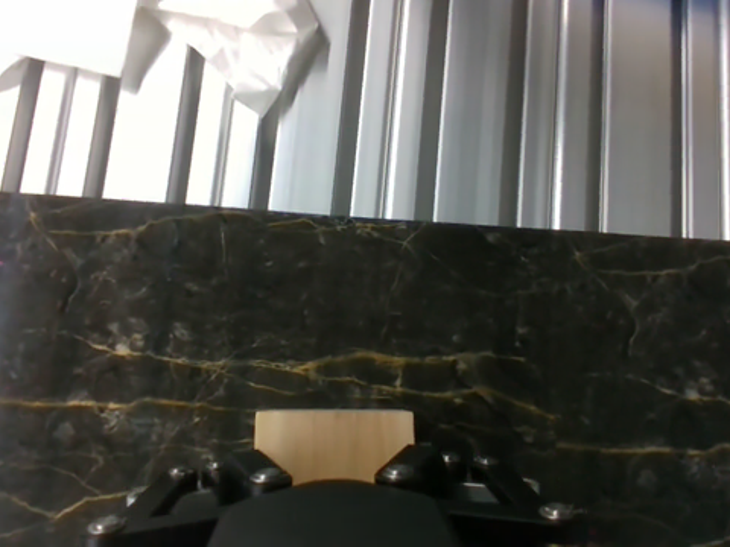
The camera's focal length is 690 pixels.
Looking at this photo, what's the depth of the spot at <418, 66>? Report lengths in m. about 0.342 metres
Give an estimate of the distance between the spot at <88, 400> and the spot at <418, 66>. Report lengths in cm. about 22.3 centimetres
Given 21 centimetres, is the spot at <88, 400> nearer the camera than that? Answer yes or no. no
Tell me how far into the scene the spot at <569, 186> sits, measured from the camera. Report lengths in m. about 0.332 metres
